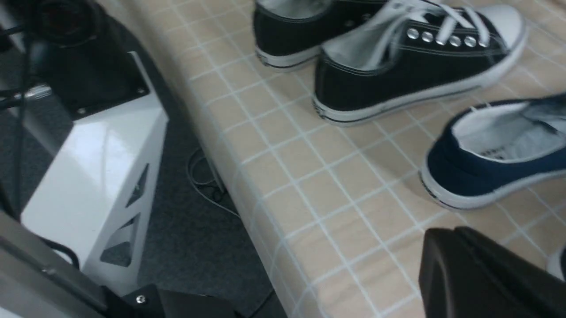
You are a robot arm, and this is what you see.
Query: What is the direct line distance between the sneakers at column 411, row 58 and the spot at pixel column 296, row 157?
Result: 15.6 centimeters
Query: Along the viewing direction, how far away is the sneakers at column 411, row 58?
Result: 41.0 centimeters
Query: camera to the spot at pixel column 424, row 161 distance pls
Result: 39.2 centimeters
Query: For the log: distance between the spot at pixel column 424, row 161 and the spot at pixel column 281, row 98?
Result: 18.3 centimeters
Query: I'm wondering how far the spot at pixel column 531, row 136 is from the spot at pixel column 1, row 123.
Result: 171.2 centimeters
